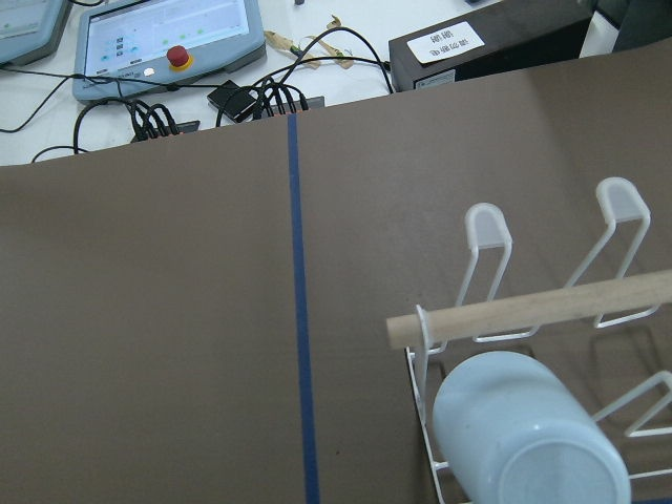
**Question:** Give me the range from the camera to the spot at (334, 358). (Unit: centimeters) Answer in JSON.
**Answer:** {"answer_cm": 38.6}

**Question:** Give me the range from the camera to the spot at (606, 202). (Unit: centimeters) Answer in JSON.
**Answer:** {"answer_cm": 24.0}

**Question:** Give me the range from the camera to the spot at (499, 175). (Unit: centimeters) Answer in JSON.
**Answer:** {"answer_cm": 44.2}

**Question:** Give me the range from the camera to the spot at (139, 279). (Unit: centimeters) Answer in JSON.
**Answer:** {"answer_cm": 45.2}

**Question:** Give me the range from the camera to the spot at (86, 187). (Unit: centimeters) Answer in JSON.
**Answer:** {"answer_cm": 51.8}

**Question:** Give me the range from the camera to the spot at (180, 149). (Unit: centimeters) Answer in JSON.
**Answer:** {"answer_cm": 52.2}

